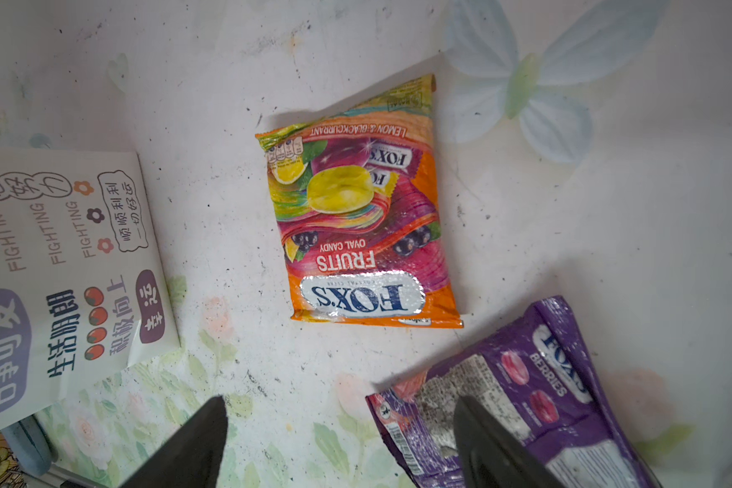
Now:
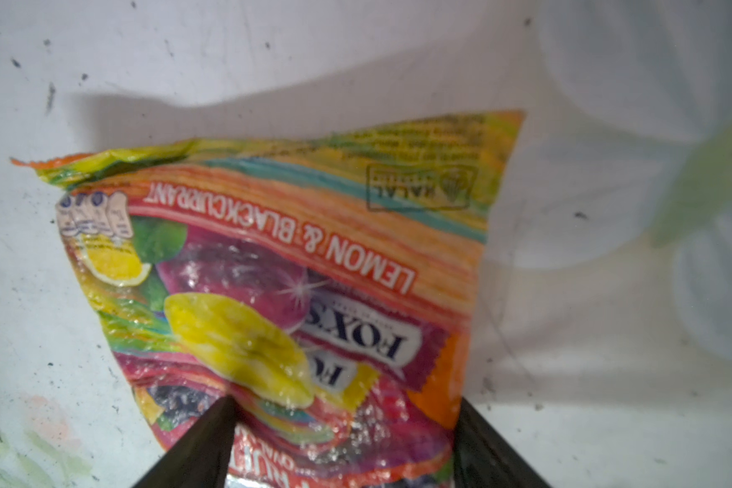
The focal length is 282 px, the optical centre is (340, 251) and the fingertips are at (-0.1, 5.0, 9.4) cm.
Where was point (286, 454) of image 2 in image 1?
[361, 238]
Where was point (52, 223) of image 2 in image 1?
[248, 179]
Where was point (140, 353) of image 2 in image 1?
[289, 219]
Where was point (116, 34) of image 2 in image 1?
[291, 88]
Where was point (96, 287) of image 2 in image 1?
[276, 188]
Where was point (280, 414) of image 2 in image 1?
[357, 215]
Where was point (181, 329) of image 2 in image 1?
[312, 194]
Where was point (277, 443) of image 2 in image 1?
[356, 234]
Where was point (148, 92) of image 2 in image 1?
[301, 108]
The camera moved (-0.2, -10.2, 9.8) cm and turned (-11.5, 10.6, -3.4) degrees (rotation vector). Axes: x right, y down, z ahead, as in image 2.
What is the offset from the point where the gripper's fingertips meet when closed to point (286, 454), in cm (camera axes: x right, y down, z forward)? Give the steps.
In image 1: (361, 238)
Lens distortion: small
Without the rotation = (361, 238) rotated by (11.5, -10.6, 3.4) degrees = (311, 179)
Disparity in y = 179 - 454 = -275 px
Pixels from centre = 179 - 251 = -72 px
Depth = (focal length * move down - pixels from centre * move ahead) / disparity = (282 * (-10.2) - (-72) * 9.8) / (-275) = (-2876.4 - (-705.6)) / (-275) = -2170.8 / (-275) = 7.9 cm
Right of the camera: about -1.5 cm
Down from the camera: about 5.3 cm
Offset = (right, down, depth) - fingertips = (-1.5, 5.3, 7.9) - (-0.1, 5.0, 9.4) = (-1.4, 0.3, -1.5) cm
Would the fingertips close on that exact spot? yes
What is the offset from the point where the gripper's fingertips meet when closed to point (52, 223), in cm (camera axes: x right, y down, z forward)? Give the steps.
In image 1: (248, 179)
Lens distortion: small
Without the rotation = (248, 179) rotated by (11.5, -10.6, 3.4) degrees = (182, 97)
Disparity in x = 182 - 52 = 130 px
Pixels from centre = 182 - 340 = -158 px
Depth = (focal length * move right - pixels from centre * move ahead) / disparity = (282 * (-0.2) - (-158) * 9.8) / 130 = (-56.4 - (-1548.4)) / 130 = 1492 / 130 = 11.5 cm
Right of the camera = (x - centre x) * depth / focal length = (52 - 340) * 11.5 / 282 = -11.7 cm
Down from the camera = (y - centre y) * depth / focal length = (223 - 251) * 11.5 / 282 = -1.1 cm
Offset = (right, down, depth) - fingertips = (-11.7, -1.1, 11.5) - (-0.1, 5.0, 9.4) = (-11.6, -6.1, 2.1) cm
Would the fingertips close on that exact spot? no
